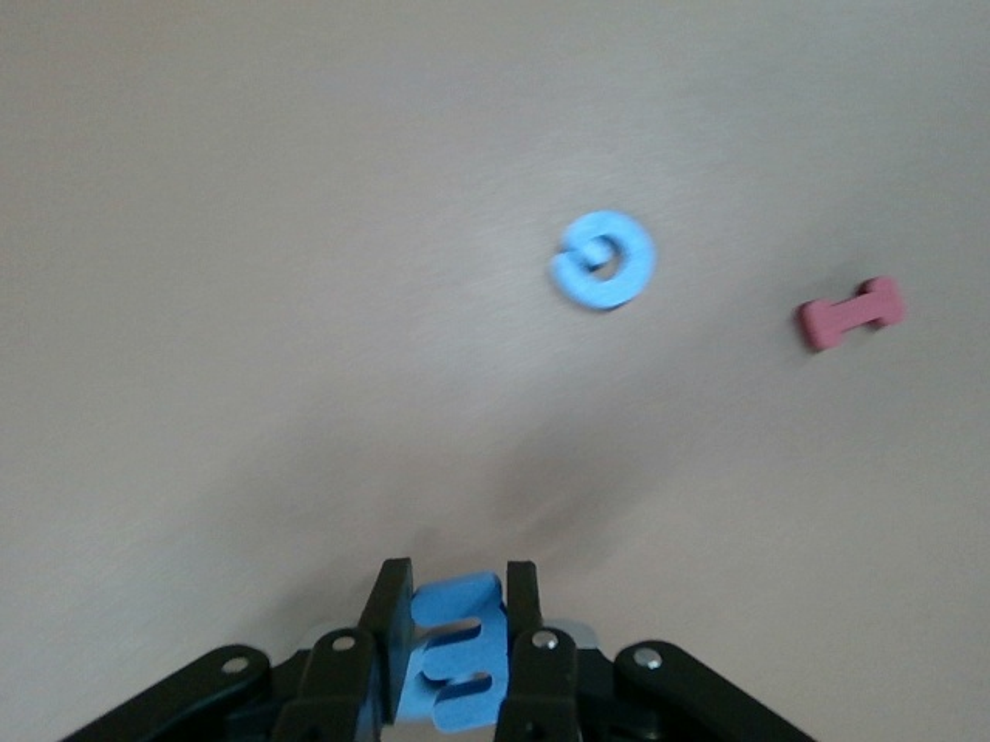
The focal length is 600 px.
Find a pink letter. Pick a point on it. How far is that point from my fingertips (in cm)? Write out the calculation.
Where the fingertips would meet: at (458, 591), depth ~ 16.4 cm
Pink letter: at (851, 314), depth ~ 20.1 cm
Forward = object depth - fingertip depth = 20.1 - 16.4 = 3.7 cm
Right of the fingertips ~ 13.0 cm
Down from the fingertips ~ -8.0 cm
Straight-line distance = sqrt(forward**2 + right**2 + down**2) = sqrt(3.7**2 + 13.0**2 + (-8.0)**2) = 15.7 cm
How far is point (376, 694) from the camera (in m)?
0.12
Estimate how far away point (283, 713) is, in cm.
9.0
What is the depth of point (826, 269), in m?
0.21
